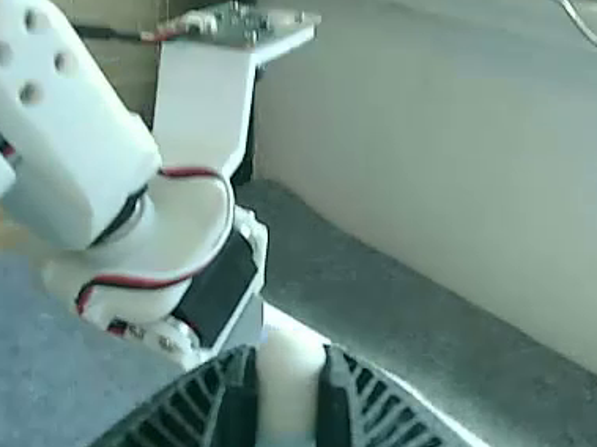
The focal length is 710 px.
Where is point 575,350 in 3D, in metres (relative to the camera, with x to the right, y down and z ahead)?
(0.225, 0.103, 0.568)

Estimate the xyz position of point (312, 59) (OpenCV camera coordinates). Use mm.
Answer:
(15, -167, 722)

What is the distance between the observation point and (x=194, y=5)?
79.2cm

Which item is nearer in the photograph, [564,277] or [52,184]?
[52,184]

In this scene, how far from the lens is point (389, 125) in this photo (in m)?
0.66

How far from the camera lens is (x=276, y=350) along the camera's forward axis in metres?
0.13

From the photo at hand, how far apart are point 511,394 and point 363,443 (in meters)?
0.47

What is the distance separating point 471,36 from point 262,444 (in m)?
0.50

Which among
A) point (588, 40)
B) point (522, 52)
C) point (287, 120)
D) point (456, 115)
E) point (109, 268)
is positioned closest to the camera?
point (109, 268)

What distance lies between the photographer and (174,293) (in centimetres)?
23.2

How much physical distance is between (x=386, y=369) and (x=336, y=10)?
342mm

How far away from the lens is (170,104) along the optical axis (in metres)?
0.25

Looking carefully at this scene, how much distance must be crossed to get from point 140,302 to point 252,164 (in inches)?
25.09

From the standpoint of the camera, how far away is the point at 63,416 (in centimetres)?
50.3

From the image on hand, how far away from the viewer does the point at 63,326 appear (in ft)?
1.96

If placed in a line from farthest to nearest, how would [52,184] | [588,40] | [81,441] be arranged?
[81,441]
[588,40]
[52,184]

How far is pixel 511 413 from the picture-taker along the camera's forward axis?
0.52 meters

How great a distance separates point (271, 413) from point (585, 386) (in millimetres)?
490

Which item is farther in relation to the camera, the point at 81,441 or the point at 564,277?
the point at 564,277

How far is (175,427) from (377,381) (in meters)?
0.03

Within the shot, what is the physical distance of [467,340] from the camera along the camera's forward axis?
1.946 feet

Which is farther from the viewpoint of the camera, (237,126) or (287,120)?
(287,120)

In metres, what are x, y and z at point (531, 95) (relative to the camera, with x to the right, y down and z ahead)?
(0.178, -0.098, 0.537)
